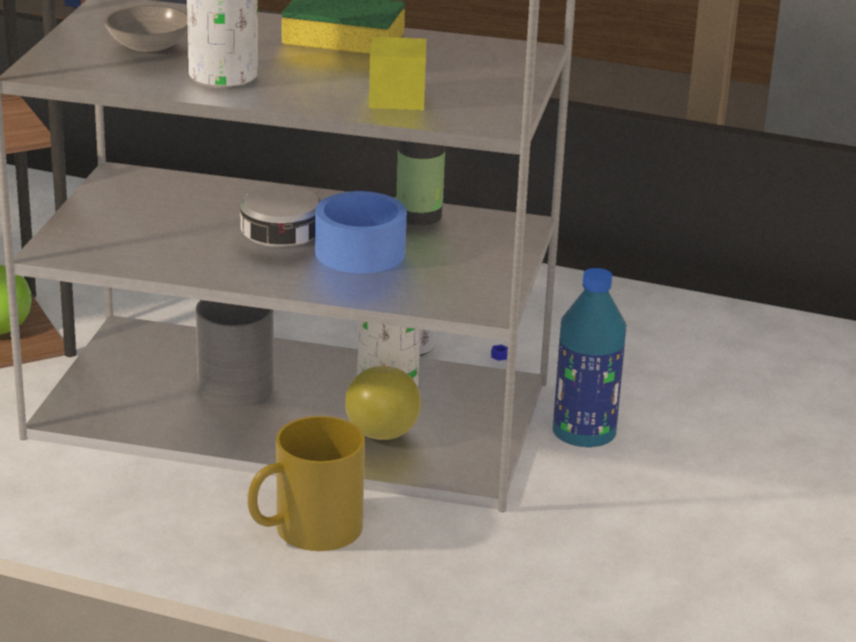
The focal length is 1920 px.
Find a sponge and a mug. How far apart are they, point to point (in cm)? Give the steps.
Sponge: pixel (341, 23), depth ≈ 192.0 cm
Mug: pixel (234, 353), depth ≈ 204.3 cm
Difference in the image plane ≈ 35.2 cm
Depth difference = 204.3 - 192.0 = 12.3 cm
Total distance = √(difference in the image plane² + depth difference²) = √(35.2² + 12.3²) = 37.3 cm
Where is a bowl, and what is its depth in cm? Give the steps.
Pixel: (147, 27)
Opposite edges: (107, 28), (187, 28)
Apparent size = 187 - 107 = 80 px
True size ≈ 7.9 cm
Distance = focal length × true size / apparent size = 1920 × 7.9 / 80 = 189.6 cm
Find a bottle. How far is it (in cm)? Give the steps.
Pixel: (421, 181)
Opposite edges: (396, 182), (442, 183)
Apparent size = √((442 - 396)² + (183 - 182)²) = 46 px
True size ≈ 4.8 cm
Distance = focal length × true size / apparent size = 1920 × 4.8 / 46 = 200.3 cm
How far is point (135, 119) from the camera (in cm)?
261.2
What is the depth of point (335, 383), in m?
2.125
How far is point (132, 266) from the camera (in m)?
1.932
